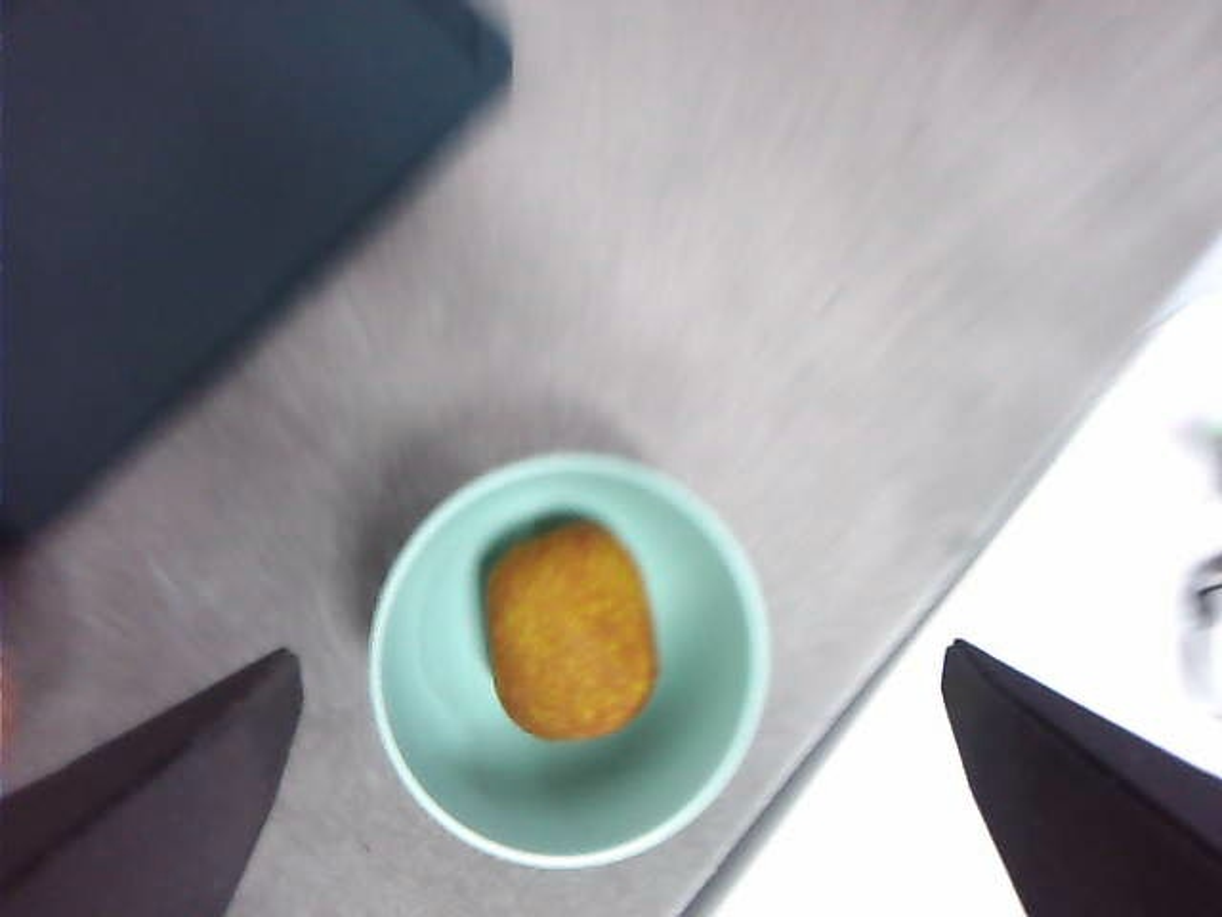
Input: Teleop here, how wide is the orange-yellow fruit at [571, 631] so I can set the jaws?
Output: My estimate is 0.055 m.
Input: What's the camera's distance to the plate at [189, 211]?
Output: Roughly 0.322 m from the viewpoint.
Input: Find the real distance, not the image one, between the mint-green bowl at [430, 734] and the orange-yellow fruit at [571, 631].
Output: The distance is about 0.057 m.
